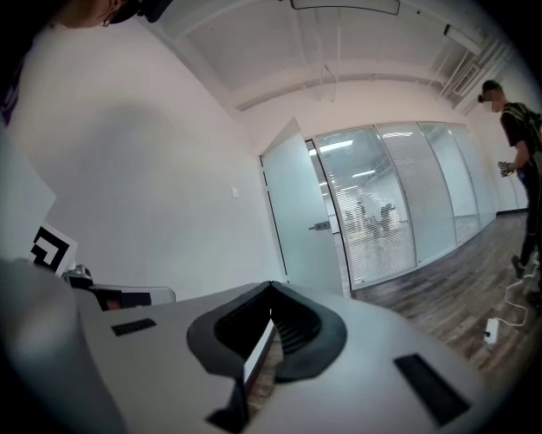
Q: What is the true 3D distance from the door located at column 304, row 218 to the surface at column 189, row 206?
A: Looks like 1.092 m.
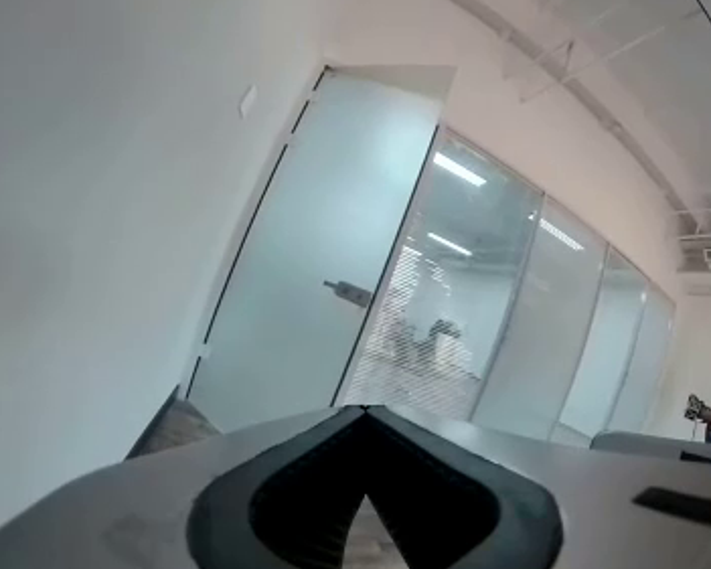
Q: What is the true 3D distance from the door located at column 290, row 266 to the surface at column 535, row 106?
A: Looks like 2.343 m.
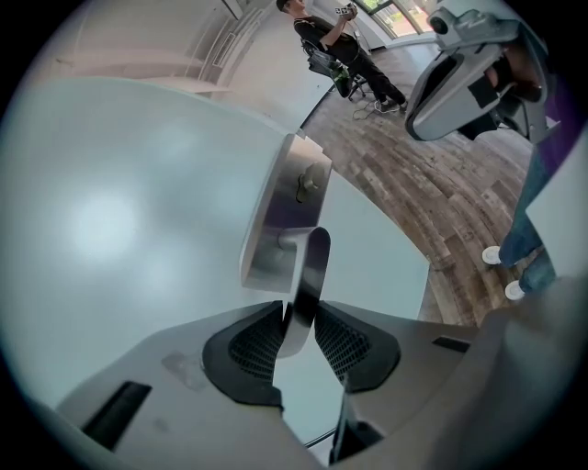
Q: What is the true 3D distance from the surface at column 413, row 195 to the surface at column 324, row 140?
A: Looks like 2.009 m.
